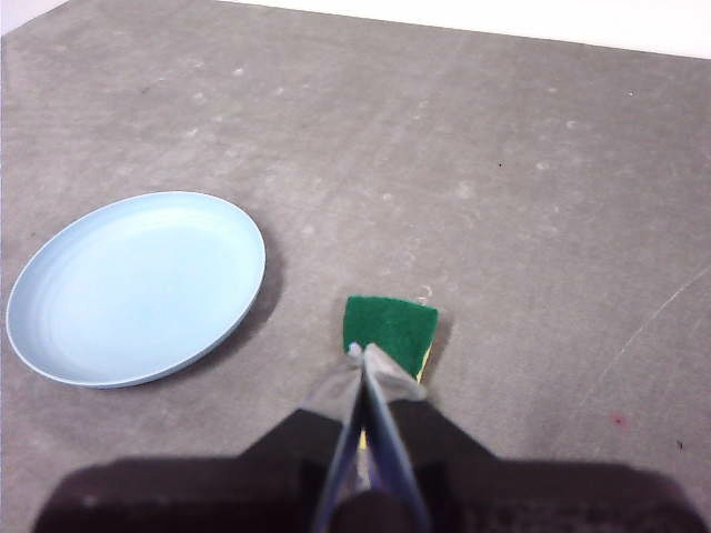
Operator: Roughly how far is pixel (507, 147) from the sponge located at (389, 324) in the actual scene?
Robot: Approximately 0.28 metres
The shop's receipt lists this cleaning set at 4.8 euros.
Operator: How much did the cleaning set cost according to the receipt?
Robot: 4.8 euros
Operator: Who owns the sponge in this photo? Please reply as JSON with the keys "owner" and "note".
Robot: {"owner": null, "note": "The photo can't show who owns the sponge."}
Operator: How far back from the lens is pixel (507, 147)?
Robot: Approximately 0.52 metres
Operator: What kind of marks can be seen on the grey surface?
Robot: pale smudges and scratches
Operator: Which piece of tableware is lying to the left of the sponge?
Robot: a light blue plate
